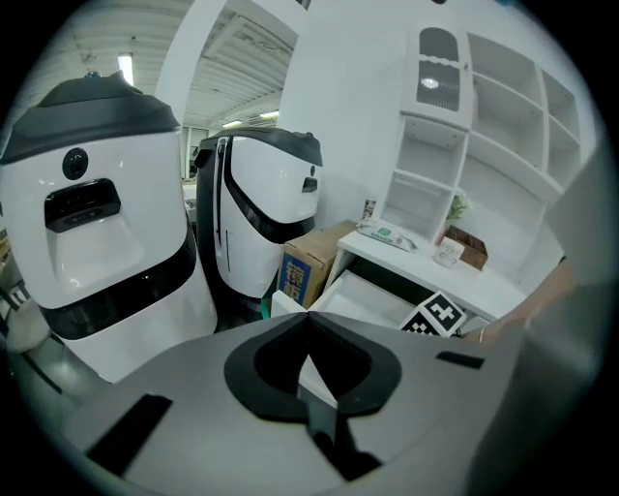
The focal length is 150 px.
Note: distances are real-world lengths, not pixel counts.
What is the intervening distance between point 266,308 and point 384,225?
0.62 meters

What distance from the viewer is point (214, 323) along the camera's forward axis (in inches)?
20.86

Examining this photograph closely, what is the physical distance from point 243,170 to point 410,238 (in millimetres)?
654

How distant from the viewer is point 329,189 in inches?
38.10

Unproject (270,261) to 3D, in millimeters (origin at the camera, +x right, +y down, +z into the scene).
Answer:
(-178, 76, 674)

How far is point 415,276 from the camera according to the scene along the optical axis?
28.1 centimetres

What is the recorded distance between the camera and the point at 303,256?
16.92 inches

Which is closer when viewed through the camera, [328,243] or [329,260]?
[329,260]

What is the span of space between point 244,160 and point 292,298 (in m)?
0.56

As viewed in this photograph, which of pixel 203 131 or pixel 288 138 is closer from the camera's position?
pixel 288 138

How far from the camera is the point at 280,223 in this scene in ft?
2.06

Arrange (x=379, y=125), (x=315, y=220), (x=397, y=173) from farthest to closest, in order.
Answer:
1. (x=315, y=220)
2. (x=379, y=125)
3. (x=397, y=173)

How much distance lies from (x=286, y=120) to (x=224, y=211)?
97.7 cm

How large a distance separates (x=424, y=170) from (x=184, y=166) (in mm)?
5729

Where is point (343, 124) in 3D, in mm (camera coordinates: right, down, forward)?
(232, -779, 771)

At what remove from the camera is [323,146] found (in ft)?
2.94

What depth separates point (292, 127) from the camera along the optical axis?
97.8 cm

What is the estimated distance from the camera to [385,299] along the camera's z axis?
1.322 ft

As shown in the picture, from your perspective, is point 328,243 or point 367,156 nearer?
point 328,243

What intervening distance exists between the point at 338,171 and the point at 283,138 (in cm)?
50.6

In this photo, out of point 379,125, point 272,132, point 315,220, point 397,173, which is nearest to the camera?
point 272,132

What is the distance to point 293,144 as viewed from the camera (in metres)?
0.52

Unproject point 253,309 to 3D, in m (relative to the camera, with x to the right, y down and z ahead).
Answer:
(-0.310, 0.370, 0.767)
